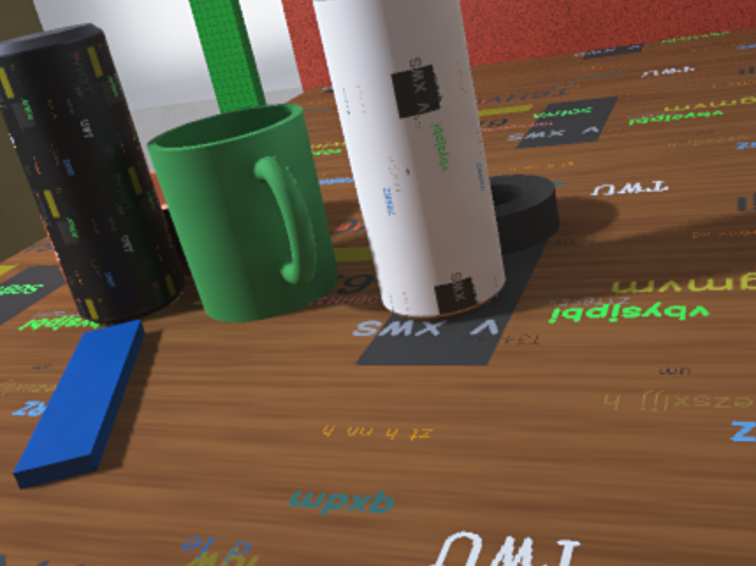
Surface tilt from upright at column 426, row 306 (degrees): 0
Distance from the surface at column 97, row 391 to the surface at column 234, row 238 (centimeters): 8.3
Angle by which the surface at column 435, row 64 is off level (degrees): 90
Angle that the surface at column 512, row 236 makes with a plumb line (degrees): 0
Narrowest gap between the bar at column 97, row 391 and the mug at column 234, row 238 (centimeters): 2.8
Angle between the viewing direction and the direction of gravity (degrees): 67
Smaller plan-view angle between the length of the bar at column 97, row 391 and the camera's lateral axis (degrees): 84
